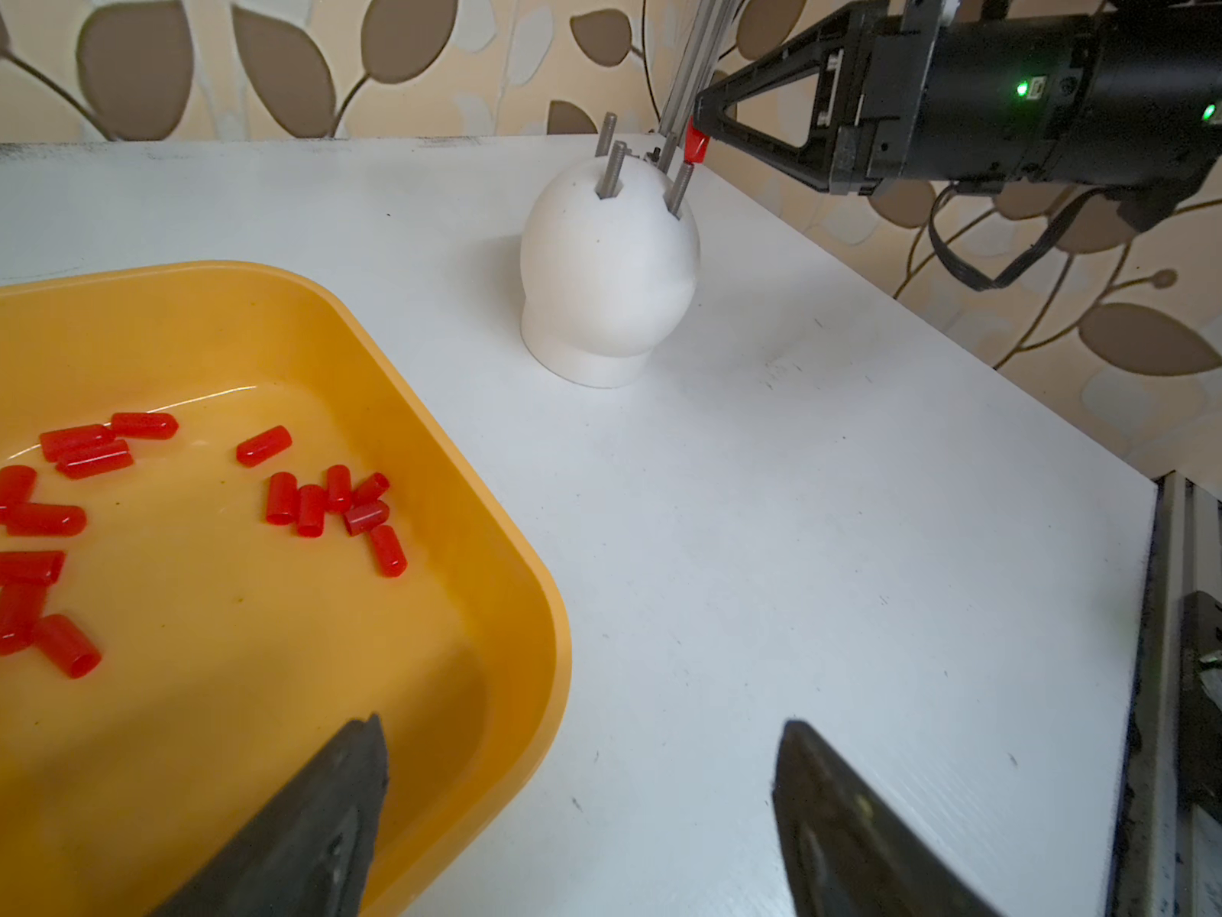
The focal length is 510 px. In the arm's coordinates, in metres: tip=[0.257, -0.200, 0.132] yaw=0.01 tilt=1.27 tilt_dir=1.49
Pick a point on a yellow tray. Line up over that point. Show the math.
Yellow tray: pixel (43, 794)
Spot straight below the gripper: (486, 866)
Gap right in the picture ~ -0.140 m
Gap up in the picture ~ 0.011 m
Picture right, in the arm's axes = (cos(yaw), sin(yaw)) = (cos(0.01), sin(0.01)) = (1.000, 0.010)
Picture up, in the arm's axes = (-sin(yaw), cos(yaw)) = (-0.010, 1.000)
Move = gap right * picture right + gap up * picture up = -0.140 * (1.000, 0.010) + 0.011 * (-0.010, 1.000) = (-0.140, 0.010) m
Target = tip + move = (0.257, -0.200) + (-0.140, 0.010) = (0.117, -0.190) m
Length of the move = sqrt((-0.140)**2 + 0.010**2) = 0.140 m
Already lined up (within 0.02 m)? 0.140 >= 0.02, so no
